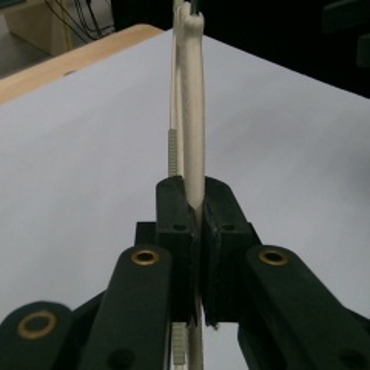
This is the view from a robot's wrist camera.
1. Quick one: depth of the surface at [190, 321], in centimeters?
8.5 cm
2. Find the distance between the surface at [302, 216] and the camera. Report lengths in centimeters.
36.4 cm
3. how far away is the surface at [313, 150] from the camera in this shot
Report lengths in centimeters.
44.0 cm
